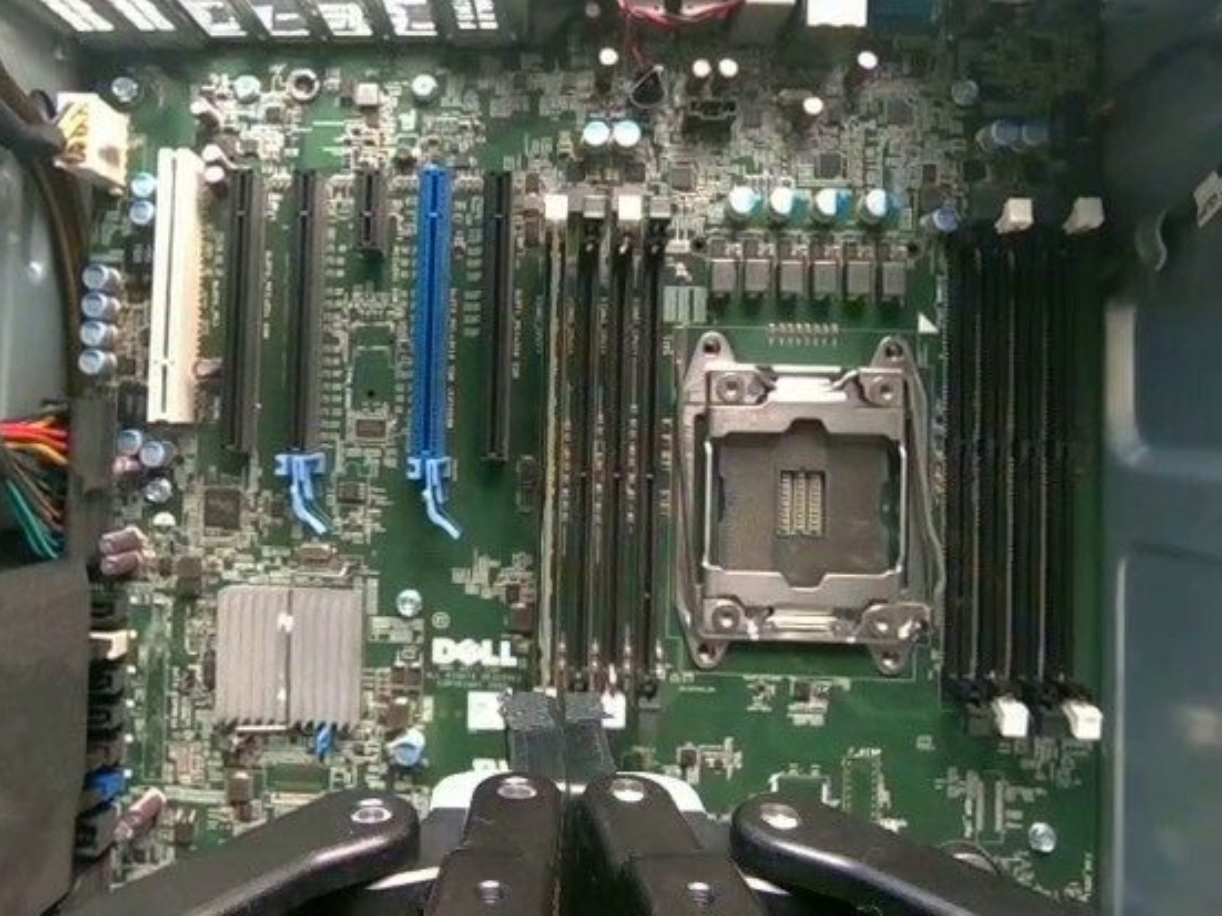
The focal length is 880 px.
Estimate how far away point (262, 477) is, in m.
0.282
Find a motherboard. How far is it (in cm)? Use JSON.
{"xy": [653, 382], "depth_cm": 27.4}
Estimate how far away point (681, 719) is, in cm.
27.1
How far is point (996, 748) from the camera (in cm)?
26.6
